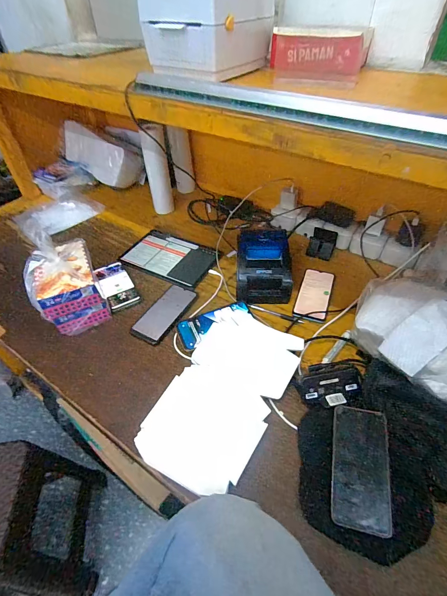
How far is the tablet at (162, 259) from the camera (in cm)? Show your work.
Opposite edges: (131, 246), (208, 271)
Real span ≈ 22.1 cm
Span in pixels = √((208 - 131)² + (271 - 246)²) = 81 px
Focal length ≈ 310 px
Distance = focal length × real span / span in pixels = 310 × 22.1 / 81 = 84.6 cm
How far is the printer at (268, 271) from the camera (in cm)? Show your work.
Opposite edges: (264, 229), (264, 304)
Real span ≈ 17.7 cm
Span in pixels = 304 - 229 = 75 px
Distance = focal length × real span / span in pixels = 310 × 17.7 / 75 = 73.2 cm
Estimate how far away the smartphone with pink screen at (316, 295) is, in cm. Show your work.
Opposite edges: (319, 271), (308, 318)
Real span ≈ 11.5 cm
Span in pixels = √((319 - 308)² + (318 - 271)²) = 48 px
Distance = focal length × real span / span in pixels = 310 × 11.5 / 48 = 74.3 cm
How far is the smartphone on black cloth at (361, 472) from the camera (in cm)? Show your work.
Opposite edges: (362, 409), (362, 533)
Real span ≈ 18.2 cm
Span in pixels = 533 - 409 = 124 px
Distance = focal length × real span / span in pixels = 310 × 18.2 / 124 = 45.5 cm
